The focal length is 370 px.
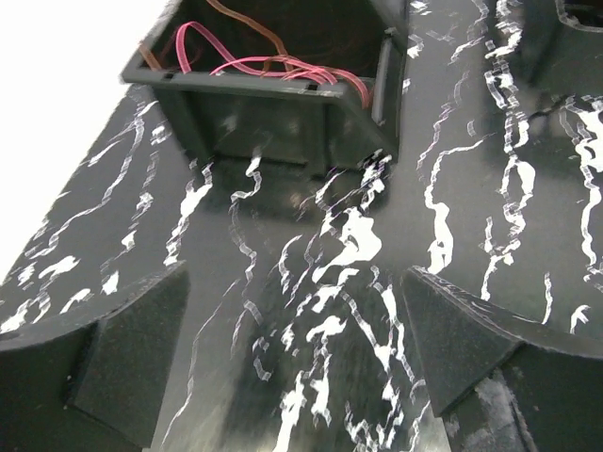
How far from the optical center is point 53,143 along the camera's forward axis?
1.041 feet

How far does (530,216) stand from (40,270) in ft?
1.117

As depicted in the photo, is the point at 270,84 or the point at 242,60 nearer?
the point at 270,84

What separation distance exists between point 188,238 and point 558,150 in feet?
0.912

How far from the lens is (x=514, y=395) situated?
7.6cm

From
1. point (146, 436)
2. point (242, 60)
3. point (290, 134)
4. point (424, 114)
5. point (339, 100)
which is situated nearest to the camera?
point (146, 436)

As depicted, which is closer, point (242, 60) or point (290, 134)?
point (290, 134)

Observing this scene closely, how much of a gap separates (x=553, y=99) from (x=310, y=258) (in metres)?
0.240

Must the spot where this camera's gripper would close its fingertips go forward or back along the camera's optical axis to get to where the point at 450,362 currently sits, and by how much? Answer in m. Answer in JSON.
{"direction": "back", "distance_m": 0.042}

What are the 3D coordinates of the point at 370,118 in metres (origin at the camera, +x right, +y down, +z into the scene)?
(0.042, -0.068, 0.225)

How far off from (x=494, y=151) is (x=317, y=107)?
14.7 cm

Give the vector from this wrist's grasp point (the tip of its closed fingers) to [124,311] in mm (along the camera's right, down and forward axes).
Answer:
(-43, 2, -56)

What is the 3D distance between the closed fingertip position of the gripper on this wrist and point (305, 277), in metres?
0.089

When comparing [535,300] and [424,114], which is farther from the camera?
[424,114]

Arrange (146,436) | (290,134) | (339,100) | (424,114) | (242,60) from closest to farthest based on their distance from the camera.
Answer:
(146,436) < (339,100) < (290,134) < (424,114) < (242,60)

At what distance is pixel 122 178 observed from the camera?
0.290m

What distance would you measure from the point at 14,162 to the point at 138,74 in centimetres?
17.3

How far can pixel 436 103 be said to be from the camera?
11.94 inches

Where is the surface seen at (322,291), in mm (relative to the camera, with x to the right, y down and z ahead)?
(12, 39, 231)

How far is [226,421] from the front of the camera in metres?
0.199

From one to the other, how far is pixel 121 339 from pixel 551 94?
1.153 ft

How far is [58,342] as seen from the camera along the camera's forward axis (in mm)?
69

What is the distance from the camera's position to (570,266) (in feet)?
0.741

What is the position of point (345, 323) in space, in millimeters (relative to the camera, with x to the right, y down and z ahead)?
(25, 56, 220)

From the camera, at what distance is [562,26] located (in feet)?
0.765

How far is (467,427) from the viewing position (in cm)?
9.6

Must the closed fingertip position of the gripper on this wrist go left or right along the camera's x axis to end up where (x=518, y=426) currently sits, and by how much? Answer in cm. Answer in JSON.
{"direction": "right", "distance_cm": 4.7}
